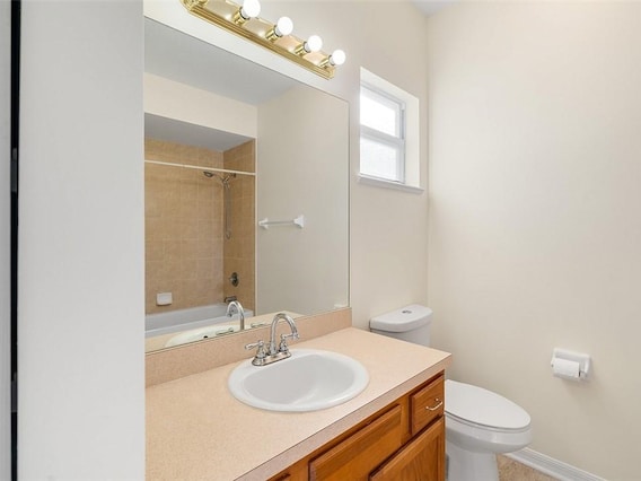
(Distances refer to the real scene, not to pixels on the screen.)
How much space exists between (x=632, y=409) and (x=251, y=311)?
182 centimetres

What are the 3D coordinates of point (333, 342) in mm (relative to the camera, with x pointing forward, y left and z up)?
(1419, -60, -455)

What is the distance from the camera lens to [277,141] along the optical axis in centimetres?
143

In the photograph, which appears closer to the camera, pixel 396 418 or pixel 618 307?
pixel 396 418

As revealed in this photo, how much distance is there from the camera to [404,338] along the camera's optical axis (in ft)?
5.68

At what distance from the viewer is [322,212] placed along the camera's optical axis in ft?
5.24

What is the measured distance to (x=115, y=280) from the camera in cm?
39

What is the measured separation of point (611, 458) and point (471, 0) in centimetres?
265

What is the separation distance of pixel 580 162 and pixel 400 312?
1.22 m

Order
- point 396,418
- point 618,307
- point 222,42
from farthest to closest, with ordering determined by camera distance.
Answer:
point 618,307
point 222,42
point 396,418

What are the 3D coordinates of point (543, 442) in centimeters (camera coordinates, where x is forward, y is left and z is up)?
(169, -122, -110)

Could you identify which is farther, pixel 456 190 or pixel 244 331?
pixel 456 190

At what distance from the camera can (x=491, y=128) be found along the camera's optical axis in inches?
74.2

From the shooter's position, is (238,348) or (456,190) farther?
(456,190)

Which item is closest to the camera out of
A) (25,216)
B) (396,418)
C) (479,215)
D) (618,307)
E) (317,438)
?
(25,216)

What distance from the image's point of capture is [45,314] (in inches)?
13.7

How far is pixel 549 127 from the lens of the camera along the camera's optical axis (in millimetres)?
1663

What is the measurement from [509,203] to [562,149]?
366mm

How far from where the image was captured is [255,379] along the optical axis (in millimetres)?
1103

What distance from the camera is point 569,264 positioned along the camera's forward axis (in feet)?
5.29

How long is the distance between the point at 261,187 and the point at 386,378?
0.89 meters

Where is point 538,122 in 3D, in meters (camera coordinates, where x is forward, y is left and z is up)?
(1.70, -1.20, 0.65)

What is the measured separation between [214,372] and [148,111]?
92 cm
